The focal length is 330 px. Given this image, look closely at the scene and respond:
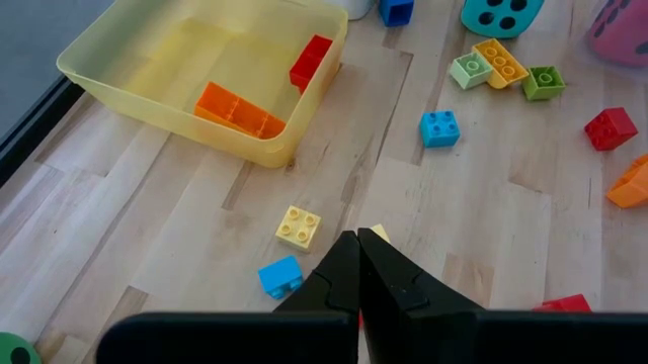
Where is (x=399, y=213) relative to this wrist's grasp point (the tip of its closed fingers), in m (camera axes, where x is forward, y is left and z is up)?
(0.210, -0.061, -0.009)

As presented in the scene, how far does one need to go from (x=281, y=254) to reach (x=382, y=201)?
0.360 ft

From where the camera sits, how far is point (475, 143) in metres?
0.352

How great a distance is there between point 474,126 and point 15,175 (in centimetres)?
49.7

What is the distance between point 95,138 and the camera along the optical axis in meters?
0.364

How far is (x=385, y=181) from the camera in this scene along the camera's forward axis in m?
0.335

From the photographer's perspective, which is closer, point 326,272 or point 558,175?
point 326,272

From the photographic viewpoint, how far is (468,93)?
0.382m

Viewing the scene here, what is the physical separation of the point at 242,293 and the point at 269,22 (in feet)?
1.073

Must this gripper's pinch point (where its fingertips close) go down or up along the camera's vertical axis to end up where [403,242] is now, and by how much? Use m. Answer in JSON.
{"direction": "down", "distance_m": 0.034}

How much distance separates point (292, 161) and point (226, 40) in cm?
20.4

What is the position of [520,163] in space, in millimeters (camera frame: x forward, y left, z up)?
(341, -203, 23)

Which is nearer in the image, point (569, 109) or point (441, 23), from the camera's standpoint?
point (569, 109)

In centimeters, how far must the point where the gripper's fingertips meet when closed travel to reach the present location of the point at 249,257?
21.6

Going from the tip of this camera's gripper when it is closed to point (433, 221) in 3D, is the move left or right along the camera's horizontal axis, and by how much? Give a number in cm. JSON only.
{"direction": "right", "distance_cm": 9.3}

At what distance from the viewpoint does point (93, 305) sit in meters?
0.287

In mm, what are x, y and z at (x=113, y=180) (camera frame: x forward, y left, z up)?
(341, 223, 5)

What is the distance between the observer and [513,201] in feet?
1.059

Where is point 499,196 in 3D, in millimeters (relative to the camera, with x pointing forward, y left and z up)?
(326, -172, -12)

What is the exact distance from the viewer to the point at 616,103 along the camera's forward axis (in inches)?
14.63

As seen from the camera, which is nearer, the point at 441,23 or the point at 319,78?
the point at 319,78

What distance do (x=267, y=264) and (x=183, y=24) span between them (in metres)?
0.350

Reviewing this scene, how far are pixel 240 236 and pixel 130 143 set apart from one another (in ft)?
0.566

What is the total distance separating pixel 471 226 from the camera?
31.3 centimetres

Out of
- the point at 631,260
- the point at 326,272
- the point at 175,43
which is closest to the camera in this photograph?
the point at 326,272

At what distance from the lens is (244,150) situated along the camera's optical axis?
0.323 m

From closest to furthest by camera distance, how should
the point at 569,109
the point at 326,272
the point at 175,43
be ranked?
the point at 326,272, the point at 569,109, the point at 175,43
